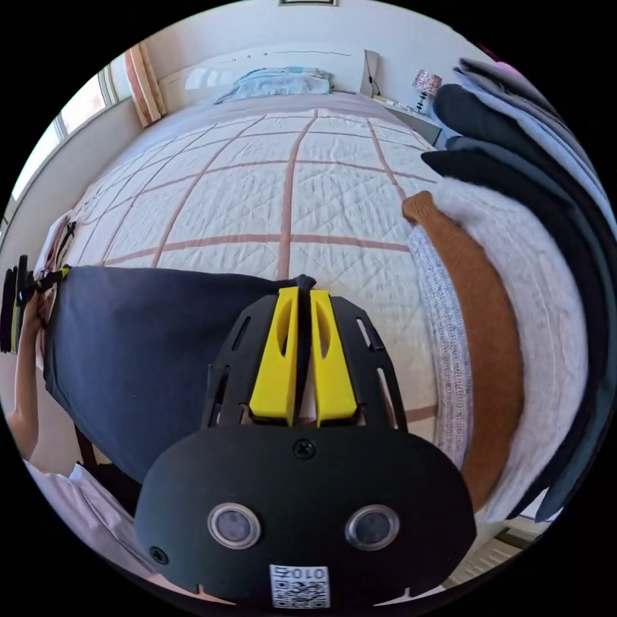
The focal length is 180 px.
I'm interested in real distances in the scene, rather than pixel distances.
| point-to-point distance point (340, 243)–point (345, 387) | 16.6 cm |
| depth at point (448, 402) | 11.4 cm |
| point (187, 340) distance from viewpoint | 14.9 cm |
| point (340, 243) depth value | 19.0 cm |
